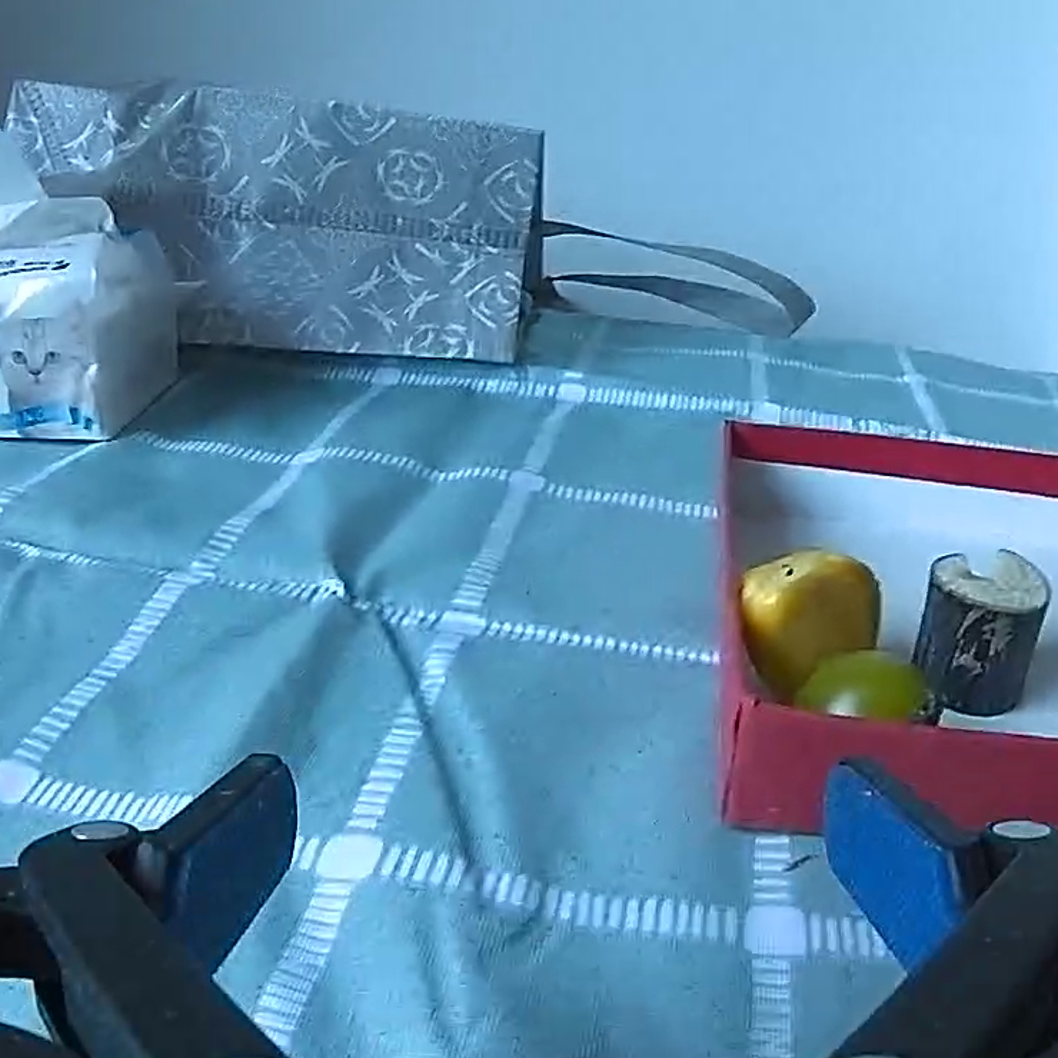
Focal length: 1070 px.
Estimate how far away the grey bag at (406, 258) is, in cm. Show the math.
True size ≈ 11.8 cm
Opposite edges: (400, 355), (417, 114)
Apparent size = √((417 − 400)² + (355 − 114)²) = 242 px
Distance = focal length × true size ÷ apparent size = 1070 × 11.8 ÷ 242 = 52.2 cm
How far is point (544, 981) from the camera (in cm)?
19.1
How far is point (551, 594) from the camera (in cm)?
33.2
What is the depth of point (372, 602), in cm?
31.8
